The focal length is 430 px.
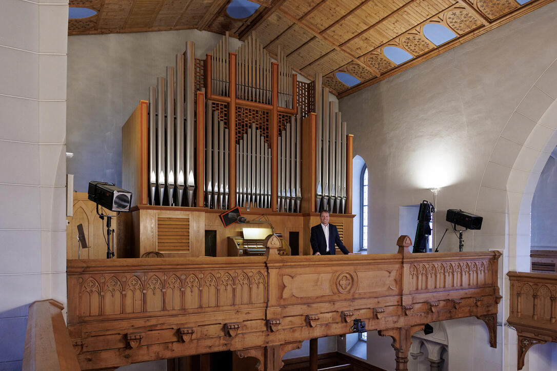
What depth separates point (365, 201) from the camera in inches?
448

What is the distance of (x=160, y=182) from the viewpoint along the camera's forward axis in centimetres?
721

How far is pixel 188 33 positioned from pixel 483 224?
23.9ft

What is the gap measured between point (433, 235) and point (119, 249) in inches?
238

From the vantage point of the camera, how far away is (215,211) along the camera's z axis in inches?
312

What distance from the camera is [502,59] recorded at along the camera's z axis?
769 cm

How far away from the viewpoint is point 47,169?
3.08 meters

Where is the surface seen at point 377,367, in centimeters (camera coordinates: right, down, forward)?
(227, 417, 995)

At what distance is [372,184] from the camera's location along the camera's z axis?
10570mm

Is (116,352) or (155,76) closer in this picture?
(116,352)

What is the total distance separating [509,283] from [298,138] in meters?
4.69

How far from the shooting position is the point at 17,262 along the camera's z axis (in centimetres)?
294

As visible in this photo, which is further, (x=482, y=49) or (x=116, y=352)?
(x=482, y=49)

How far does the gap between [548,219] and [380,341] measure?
474cm

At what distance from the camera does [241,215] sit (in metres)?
8.21

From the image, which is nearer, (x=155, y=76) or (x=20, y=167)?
(x=20, y=167)

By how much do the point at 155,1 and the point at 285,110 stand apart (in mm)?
3192

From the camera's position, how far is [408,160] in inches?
374

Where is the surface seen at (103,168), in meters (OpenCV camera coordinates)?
(-3.47, -0.33, 8.60)

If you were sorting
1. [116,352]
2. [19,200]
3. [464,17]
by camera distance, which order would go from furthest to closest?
[464,17] → [116,352] → [19,200]

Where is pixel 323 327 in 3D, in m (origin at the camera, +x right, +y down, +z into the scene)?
(0.58, 1.82, 5.58)

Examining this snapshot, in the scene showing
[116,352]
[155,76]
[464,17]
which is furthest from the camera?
[155,76]

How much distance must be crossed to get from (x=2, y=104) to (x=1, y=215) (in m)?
0.75
